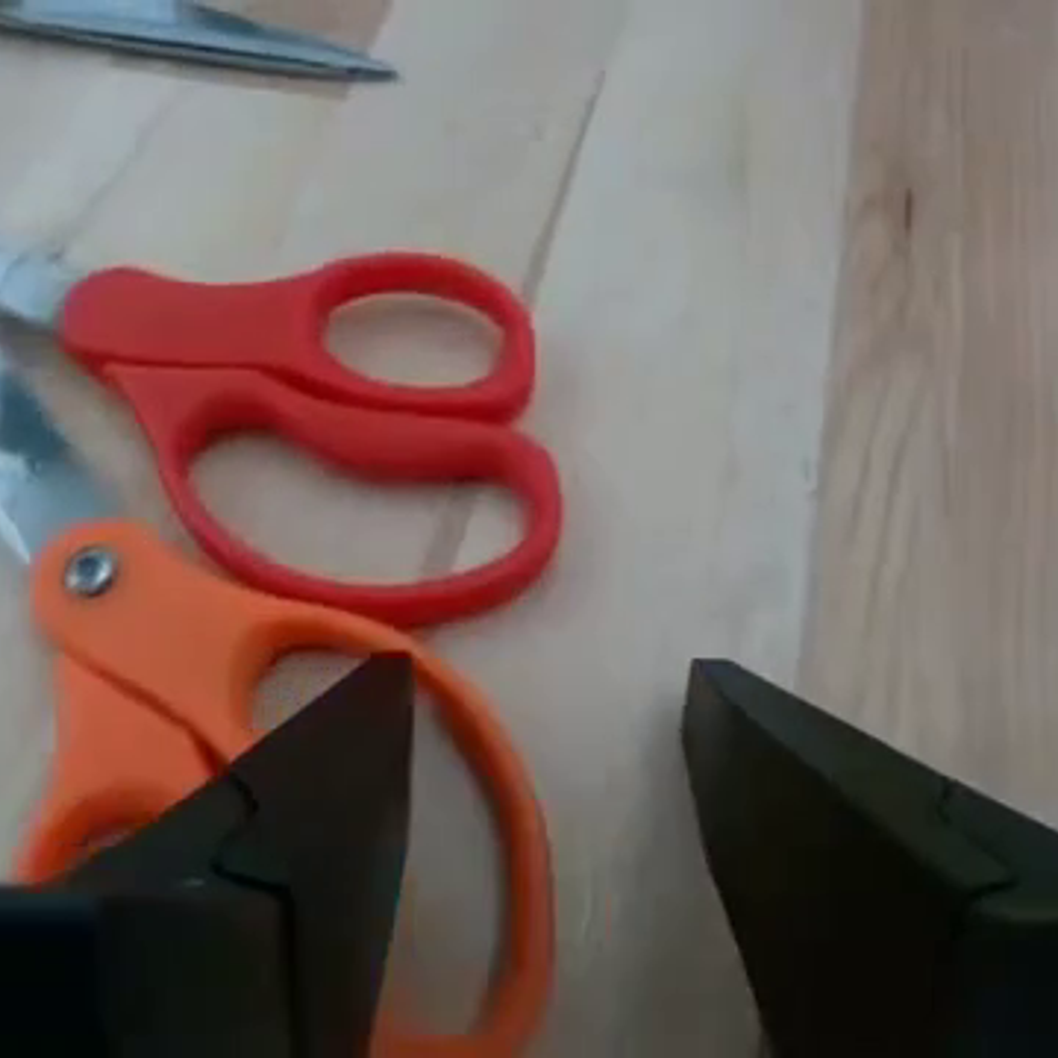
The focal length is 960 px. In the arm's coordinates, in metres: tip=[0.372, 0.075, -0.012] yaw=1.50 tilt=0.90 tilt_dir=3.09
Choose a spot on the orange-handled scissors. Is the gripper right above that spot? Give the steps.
Orange-handled scissors: at (166, 636)
Going straight down, the gripper lands at: (558, 714)
Error right in the picture ≈ -0.047 m
Error up in the picture ≈ 0.009 m
Picture right, in the arm's axes = (cos(yaw), sin(yaw)) = (cos(1.50), sin(1.50)) = (0.071, 0.997)
Picture up, in the arm's axes = (-sin(yaw), cos(yaw)) = (-0.997, 0.071)
Move = error right × picture right + error up × picture up = -0.047 × (0.071, 0.997) + 0.009 × (-0.997, 0.071) = (-0.012, -0.046) m
Goal = tip + move = (0.372, 0.075) + (-0.012, -0.046) = (0.360, 0.029) m
Length of the move = √((-0.012)² + (-0.046)²) = 0.048 m
Lined up (within 0.02 m)? 0.048 ≥ 0.02, so no
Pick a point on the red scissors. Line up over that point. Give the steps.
Red scissors: at (218, 365)
Going straight down, the gripper lands at: (558, 714)
Error right in the picture ≈ -0.045 m
Error up in the picture ≈ 0.049 m
Picture right, in the arm's axes = (cos(yaw), sin(yaw)) = (cos(1.50), sin(1.50)) = (0.071, 0.997)
Picture up, in the arm's axes = (-sin(yaw), cos(yaw)) = (-0.997, 0.071)
Move = error right × picture right + error up × picture up = -0.045 × (0.071, 0.997) + 0.049 × (-0.997, 0.071) = (-0.052, -0.041) m
Goal = tip + move = (0.372, 0.075) + (-0.052, -0.041) = (0.320, 0.034) m
Length of the move = √((-0.052)² + (-0.041)²) = 0.066 m
Already lined up (within 0.02 m)? 0.066 ≥ 0.02, so no
